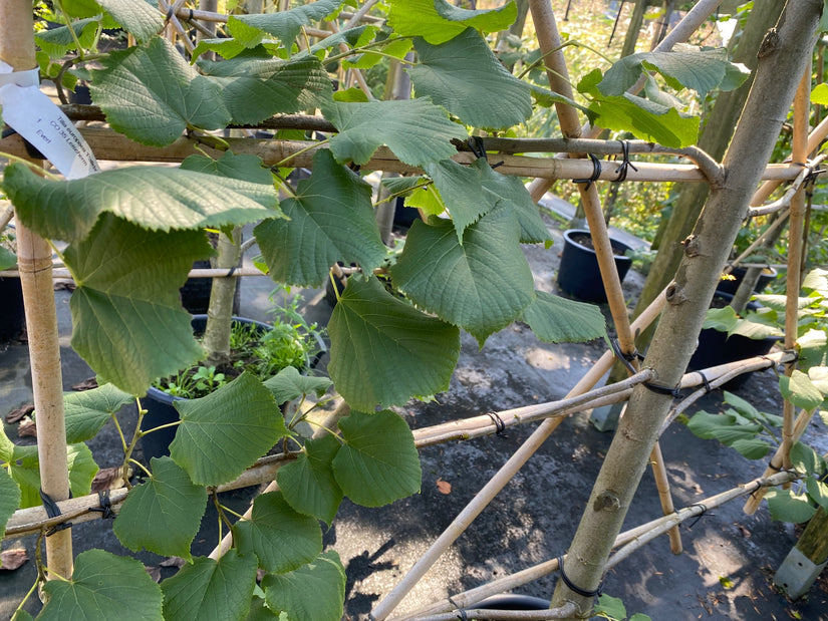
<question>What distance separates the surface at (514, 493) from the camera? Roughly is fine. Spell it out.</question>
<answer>one hundred seventy-four centimetres</answer>
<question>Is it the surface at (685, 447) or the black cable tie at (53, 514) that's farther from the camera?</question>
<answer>the surface at (685, 447)</answer>
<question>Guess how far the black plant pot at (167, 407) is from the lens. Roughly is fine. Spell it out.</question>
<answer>one hundred fifty centimetres</answer>
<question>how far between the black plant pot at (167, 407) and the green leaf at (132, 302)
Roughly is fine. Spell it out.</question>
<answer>one hundred two centimetres</answer>
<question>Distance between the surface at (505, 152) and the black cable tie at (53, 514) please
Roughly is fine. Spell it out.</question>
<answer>fifty-six centimetres</answer>
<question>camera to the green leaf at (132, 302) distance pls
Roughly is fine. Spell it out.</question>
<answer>fifty-five centimetres</answer>
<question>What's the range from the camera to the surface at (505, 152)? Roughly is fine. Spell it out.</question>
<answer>seventy-six centimetres</answer>
